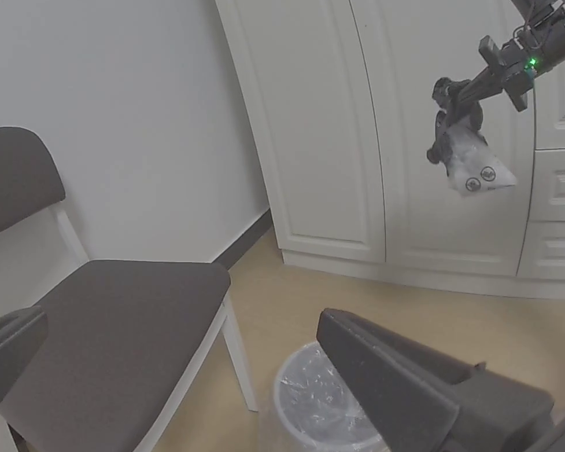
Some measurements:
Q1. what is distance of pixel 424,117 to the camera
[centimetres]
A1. Roughly 72.3 centimetres from the viewpoint.

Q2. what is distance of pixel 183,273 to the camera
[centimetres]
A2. Roughly 52.0 centimetres from the viewpoint.

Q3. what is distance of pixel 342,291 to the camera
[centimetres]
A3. Roughly 107.4 centimetres from the viewpoint.

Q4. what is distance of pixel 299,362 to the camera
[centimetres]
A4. Roughly 57.4 centimetres from the viewpoint.

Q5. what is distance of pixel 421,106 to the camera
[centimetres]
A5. Roughly 71.2 centimetres from the viewpoint.

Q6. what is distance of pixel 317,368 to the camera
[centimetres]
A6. Roughly 58.2 centimetres from the viewpoint.

